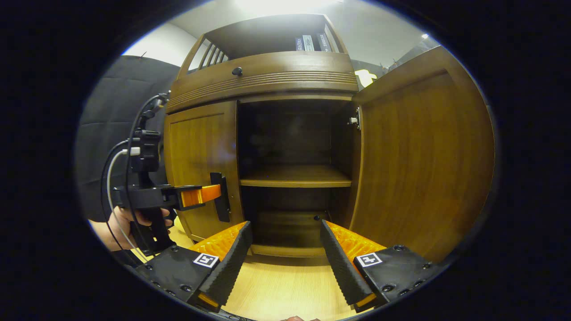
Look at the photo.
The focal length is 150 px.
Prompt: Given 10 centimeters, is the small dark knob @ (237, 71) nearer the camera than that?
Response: Nope.

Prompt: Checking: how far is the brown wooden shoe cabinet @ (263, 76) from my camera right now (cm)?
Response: 26.9 centimeters.

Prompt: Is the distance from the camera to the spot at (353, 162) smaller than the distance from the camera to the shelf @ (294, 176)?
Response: Yep.

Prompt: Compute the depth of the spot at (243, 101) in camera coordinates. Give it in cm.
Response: 29.3 centimeters.

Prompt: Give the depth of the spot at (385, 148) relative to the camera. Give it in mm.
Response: 178 millimeters.

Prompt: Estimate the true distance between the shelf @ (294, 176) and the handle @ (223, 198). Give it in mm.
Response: 190 millimeters.

